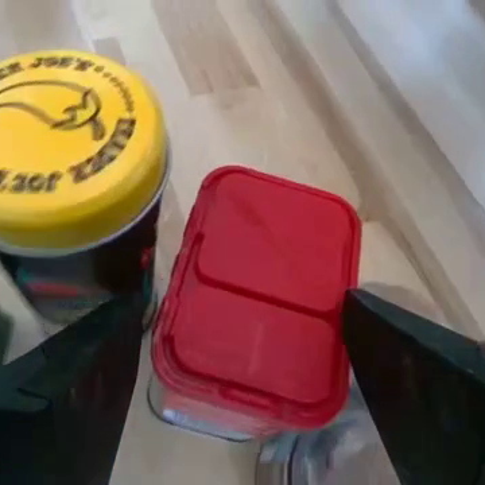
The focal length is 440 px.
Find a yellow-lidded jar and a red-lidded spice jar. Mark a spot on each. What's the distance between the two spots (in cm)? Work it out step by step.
Yellow-lidded jar: at (51, 146), depth ≈ 8.0 cm
Red-lidded spice jar: at (256, 295), depth ≈ 10.3 cm
Gap in the image plane ≈ 5.1 cm
Depth gap = 10.3 − 8.0 = 2.3 cm
Total distance = √(gap in the image plane² + depth gap²) = √(5.1² + 2.3²) = 5.6 cm
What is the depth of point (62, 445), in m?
0.06
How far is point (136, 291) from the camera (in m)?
0.11
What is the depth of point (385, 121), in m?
0.24
